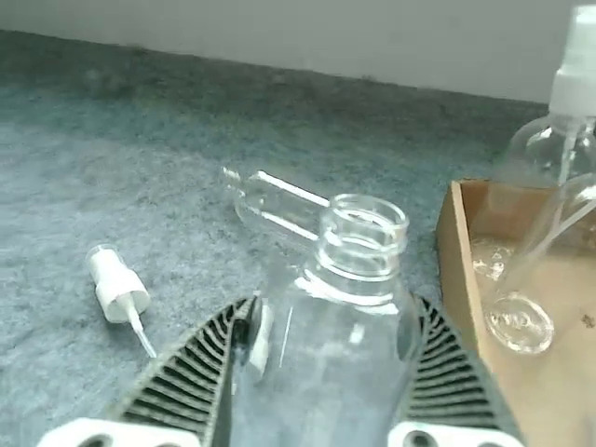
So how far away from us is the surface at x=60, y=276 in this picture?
Roughly 24.5 cm.
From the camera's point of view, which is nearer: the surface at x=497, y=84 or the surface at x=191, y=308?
Looks like the surface at x=191, y=308.
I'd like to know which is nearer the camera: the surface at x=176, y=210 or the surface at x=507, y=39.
The surface at x=176, y=210 is closer.
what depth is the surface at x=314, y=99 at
The depth is 39.5 cm.
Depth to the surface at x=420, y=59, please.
About 40.5 cm.
